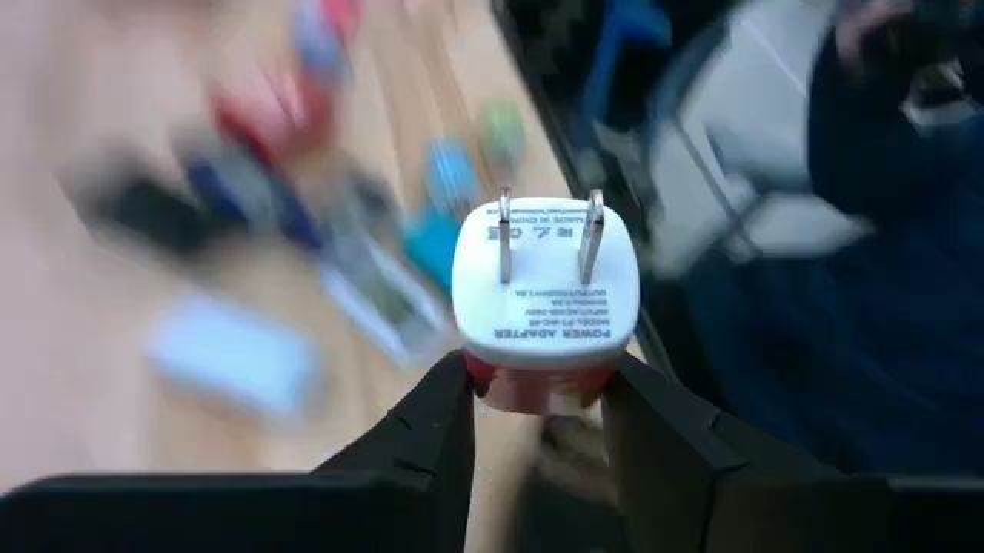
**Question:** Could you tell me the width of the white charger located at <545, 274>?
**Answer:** 2.9 cm

